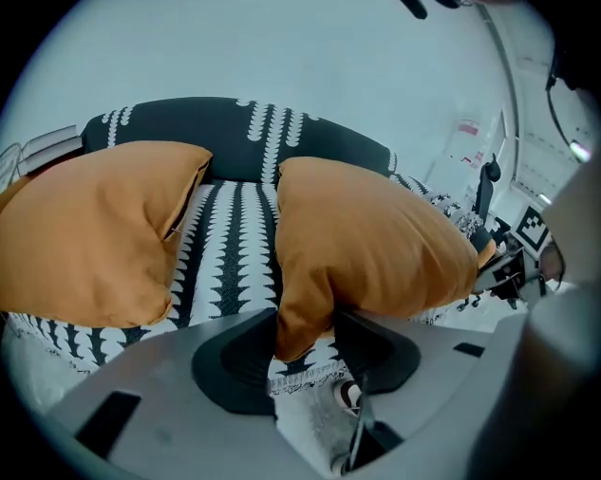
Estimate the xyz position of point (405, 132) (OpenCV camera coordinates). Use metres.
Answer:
(0.589, -0.609, 0.580)

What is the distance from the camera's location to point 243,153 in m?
0.425

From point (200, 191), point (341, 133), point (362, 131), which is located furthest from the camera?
point (362, 131)

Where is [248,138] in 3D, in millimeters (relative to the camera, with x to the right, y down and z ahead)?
(-176, -342, 407)

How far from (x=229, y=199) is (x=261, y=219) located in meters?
0.125

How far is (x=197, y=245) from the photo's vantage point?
0.648 feet

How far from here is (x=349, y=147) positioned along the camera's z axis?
1.713ft

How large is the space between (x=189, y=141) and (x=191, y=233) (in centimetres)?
38.7

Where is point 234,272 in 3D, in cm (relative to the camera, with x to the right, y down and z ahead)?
(-8.6, 4.3, 17.5)

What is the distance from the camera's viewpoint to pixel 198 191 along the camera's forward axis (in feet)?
1.076

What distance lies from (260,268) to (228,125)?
0.491m

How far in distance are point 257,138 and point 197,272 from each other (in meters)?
0.461

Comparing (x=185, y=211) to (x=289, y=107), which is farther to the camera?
(x=289, y=107)

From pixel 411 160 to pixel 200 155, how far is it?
1081 mm

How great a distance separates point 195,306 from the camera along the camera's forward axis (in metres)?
0.131

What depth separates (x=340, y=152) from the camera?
0.516 metres

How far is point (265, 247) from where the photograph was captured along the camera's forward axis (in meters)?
0.221

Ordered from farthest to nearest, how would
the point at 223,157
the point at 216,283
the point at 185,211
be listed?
the point at 223,157 > the point at 216,283 > the point at 185,211

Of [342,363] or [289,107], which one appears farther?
[289,107]

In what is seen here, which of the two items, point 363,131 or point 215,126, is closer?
point 215,126

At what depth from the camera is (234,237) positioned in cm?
22.3

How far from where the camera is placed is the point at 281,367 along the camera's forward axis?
0.119 metres

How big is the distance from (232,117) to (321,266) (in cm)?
56.0
